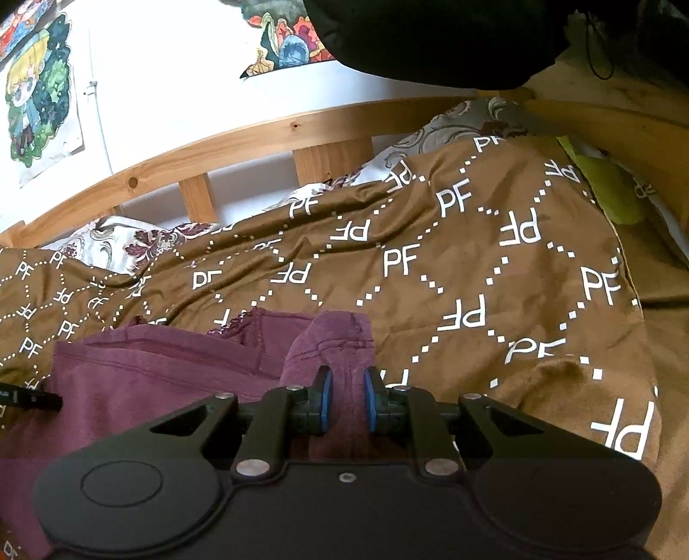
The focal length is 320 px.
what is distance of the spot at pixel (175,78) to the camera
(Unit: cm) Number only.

40

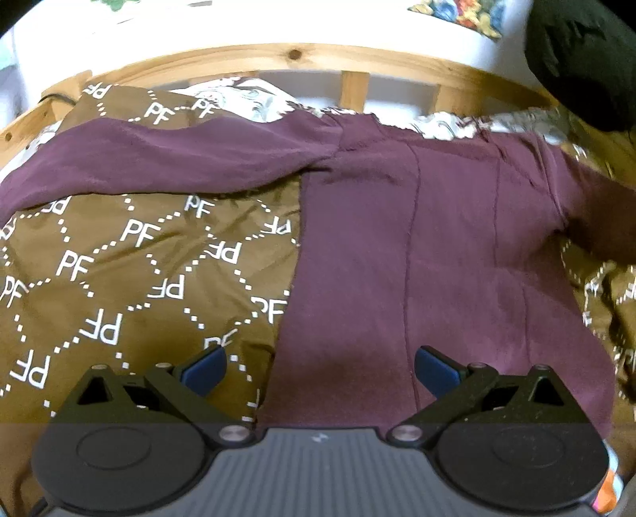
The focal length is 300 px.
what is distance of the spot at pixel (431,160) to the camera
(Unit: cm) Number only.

35

